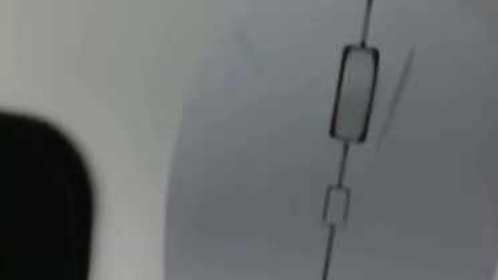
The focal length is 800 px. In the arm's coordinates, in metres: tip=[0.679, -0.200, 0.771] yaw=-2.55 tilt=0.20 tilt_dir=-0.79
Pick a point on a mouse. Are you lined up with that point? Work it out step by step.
Mouse: at (338, 178)
Going straight down, the gripper lands at: (295, 187)
Error right in the picture: about 0.007 m
Error up in the picture: about 0.002 m
Picture right, in the arm's axes = (cos(yaw), sin(yaw)) = (cos(-2.55), sin(-2.55)) = (-0.830, -0.558)
Picture up, in the arm's axes = (-sin(yaw), cos(yaw)) = (0.558, -0.830)
Move = error right * picture right + error up * picture up = 0.007 * (-0.830, -0.558) + 0.002 * (0.558, -0.830) = (-0.005, -0.006) m
New position = tip + move = (0.679, -0.200) + (-0.005, -0.006) = (0.674, -0.206) m
Length of the move = sqrt((-0.005)^2 + (-0.006)^2) = 0.008 m
Lined up (within 0.02 m)? 0.008 < 0.02, so yes
